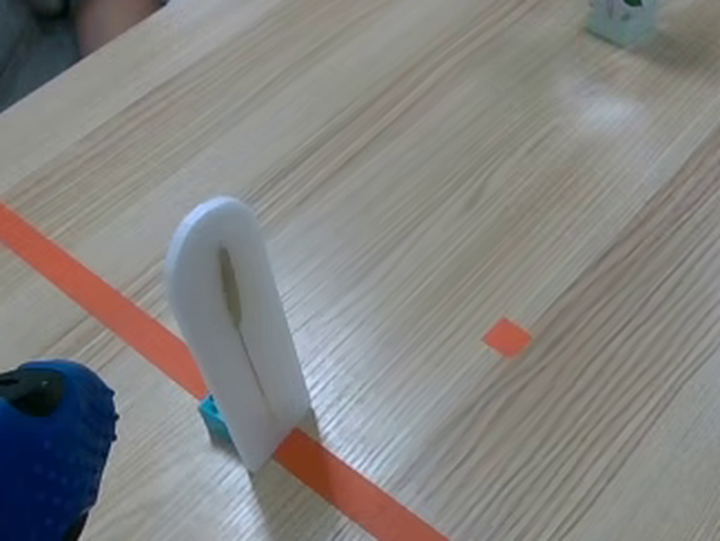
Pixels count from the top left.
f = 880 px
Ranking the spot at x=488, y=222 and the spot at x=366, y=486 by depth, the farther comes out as the spot at x=488, y=222.
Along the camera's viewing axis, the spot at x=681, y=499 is 37.5cm out.
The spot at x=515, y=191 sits 51.5cm from the camera.
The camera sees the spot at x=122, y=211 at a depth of 54.0cm.
